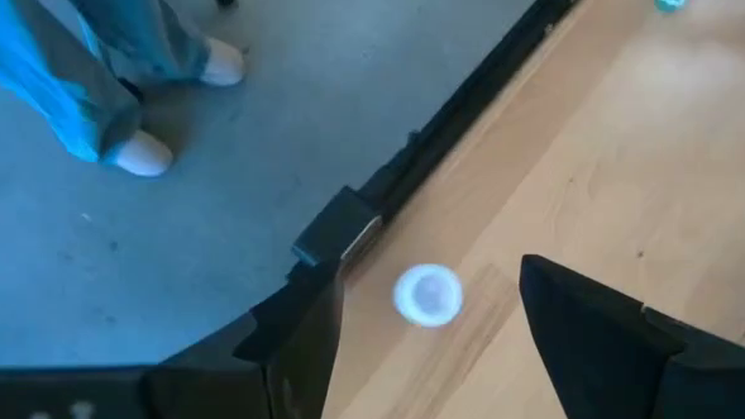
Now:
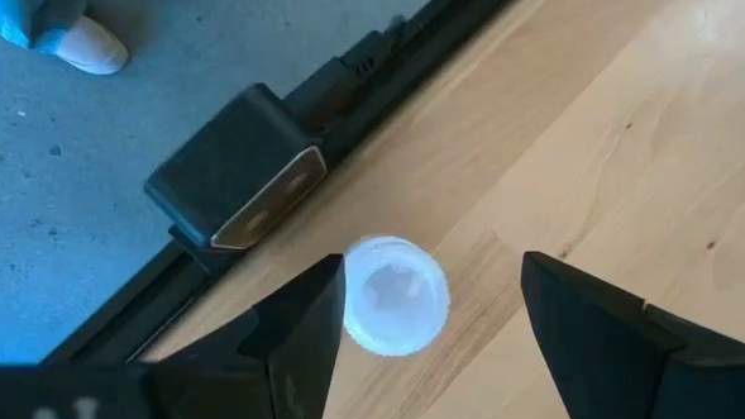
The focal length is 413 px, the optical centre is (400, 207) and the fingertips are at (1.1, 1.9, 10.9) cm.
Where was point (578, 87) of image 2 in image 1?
[533, 161]
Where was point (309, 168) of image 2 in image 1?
[374, 229]
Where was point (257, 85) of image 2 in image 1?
[345, 187]
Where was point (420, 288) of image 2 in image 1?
[445, 288]
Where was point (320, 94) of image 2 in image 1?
[377, 187]
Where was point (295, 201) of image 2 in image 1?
[364, 250]
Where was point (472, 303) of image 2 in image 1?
[481, 308]
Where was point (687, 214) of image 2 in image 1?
[620, 235]
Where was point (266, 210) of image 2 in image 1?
[351, 255]
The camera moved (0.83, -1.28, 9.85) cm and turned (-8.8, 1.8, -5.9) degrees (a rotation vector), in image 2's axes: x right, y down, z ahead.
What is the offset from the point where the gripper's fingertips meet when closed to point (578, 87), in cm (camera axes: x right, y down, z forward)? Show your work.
In image 1: (533, 161)
Lens distortion: small
With the camera's turn undone = (533, 161) rotated by (8.8, -1.8, 5.9) degrees = (530, 110)
Shift in x = 530 - 578 = -48 px
Pixels from centre = 530 - 400 = 130 px
Depth = (focal length × move right - pixels from centre × move ahead) / shift = (413 × 0.83 - 130 × 9.85) / (-48) = (342.79 - 1280.5) / (-48) = -937.71 / (-48) = 19.5 cm
Right of the camera = (x - centre x) × depth / focal length = (578 - 400) × 19.5 / 413 = 8.4 cm
Down from the camera = (y - centre y) × depth / focal length = (87 - 207) × 19.5 / 413 = -5.7 cm
From the fingertips = (right, down, depth) - fingertips = (8.4, -5.7, 19.5) - (1.1, 1.9, 10.9) = (7.3, -7.6, 8.6) cm
Between the fingers? no
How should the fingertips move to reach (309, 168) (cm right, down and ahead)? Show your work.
In image 1: (374, 229)
Lens distortion: small
With the camera's turn undone = (374, 229) rotated by (8.8, -1.8, 5.9) degrees = (362, 162)
Shift in x = 362 - 309 = 53 px
Pixels from centre = 362 - 400 = -38 px
Depth = (focal length × move right - pixels from centre × move ahead) / shift = (413 × 0.83 - (-38) × 9.85) / 53 = (342.79 - (-374.3)) / 53 = 717.09 / 53 = 13.5 cm
Right of the camera = (x - centre x) × depth / focal length = (309 - 400) × 13.5 / 413 = -3.0 cm
Down from the camera = (y - centre y) × depth / focal length = (168 - 207) × 13.5 / 413 = -1.3 cm
From the fingertips = (right, down, depth) - fingertips = (-3.0, -1.3, 13.5) - (1.1, 1.9, 10.9) = (-4.1, -3.2, 2.6) cm
Between the fingers? no
